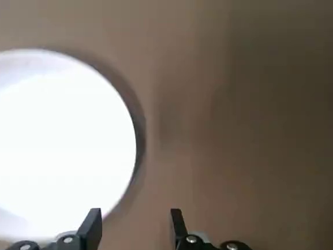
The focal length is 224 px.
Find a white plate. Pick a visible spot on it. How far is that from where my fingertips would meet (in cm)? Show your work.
Where the fingertips would meet: pixel (136, 217), depth ~ 15.6 cm
White plate: pixel (51, 144), depth ~ 23.3 cm
Forward = object depth - fingertip depth = 23.3 - 15.6 = 7.7 cm
Right of the fingertips ~ -9.4 cm
Down from the fingertips ~ -4.9 cm
Total distance = sqrt(forward**2 + right**2 + down**2) = sqrt(7.7**2 + (-9.4)**2 + (-4.9)**2) = 13.1 cm
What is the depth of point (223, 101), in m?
0.279
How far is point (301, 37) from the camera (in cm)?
29.3
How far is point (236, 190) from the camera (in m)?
0.301
